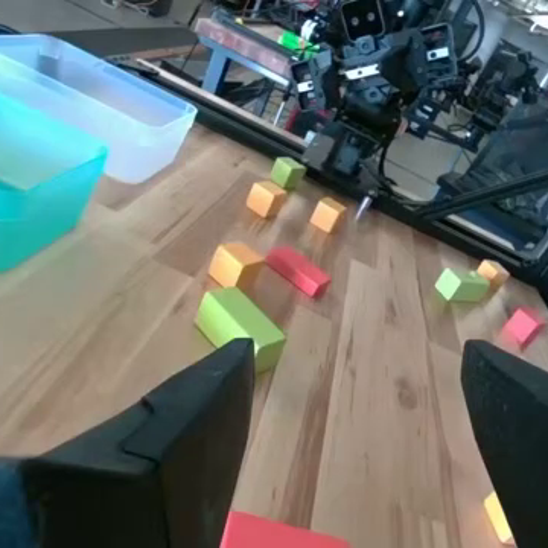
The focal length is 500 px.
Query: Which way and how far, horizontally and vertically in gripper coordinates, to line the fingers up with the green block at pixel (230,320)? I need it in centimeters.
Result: Shift 7.4 centimeters left and 8.6 centimeters down.
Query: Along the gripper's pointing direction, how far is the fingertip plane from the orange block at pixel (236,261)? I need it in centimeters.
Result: 28.3 centimeters from the fingertips.
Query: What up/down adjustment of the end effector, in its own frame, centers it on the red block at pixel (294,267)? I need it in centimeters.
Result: Go 9.3 centimeters down.
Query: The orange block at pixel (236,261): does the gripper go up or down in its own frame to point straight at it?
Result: It's down in the gripper's frame.
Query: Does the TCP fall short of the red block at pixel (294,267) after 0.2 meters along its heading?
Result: Yes
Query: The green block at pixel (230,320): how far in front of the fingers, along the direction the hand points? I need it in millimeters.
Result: Around 209 millimeters to go.
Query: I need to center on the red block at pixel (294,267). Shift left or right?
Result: I'm going with left.
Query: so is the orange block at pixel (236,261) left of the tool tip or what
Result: Yes
